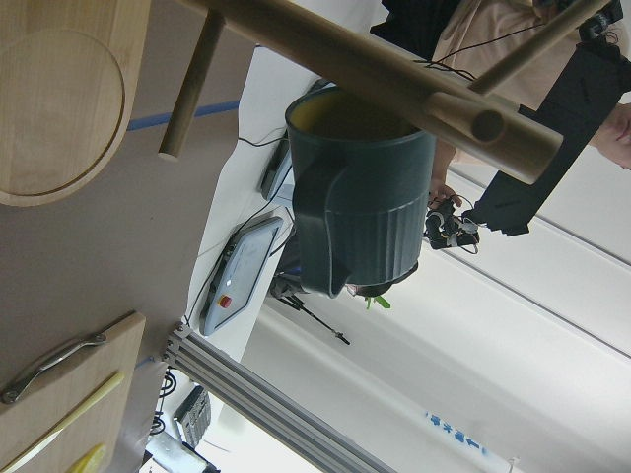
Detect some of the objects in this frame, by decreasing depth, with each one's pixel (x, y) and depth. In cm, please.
1. aluminum profile beam: [315, 440]; 65.7 cm
2. yellow utensil: [114, 380]; 58.5 cm
3. round wooden tray: [69, 69]; 31.1 cm

